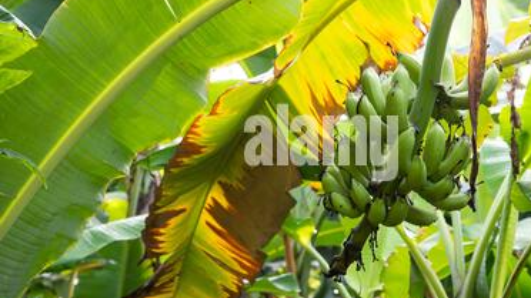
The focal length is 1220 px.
breadth of the green banana at pixel (434, 147)	0.04 m
the green banana at pixel (434, 147) camera range	2.53 m
the banana stem at pixel (438, 44) depth from viewpoint	2.44 m
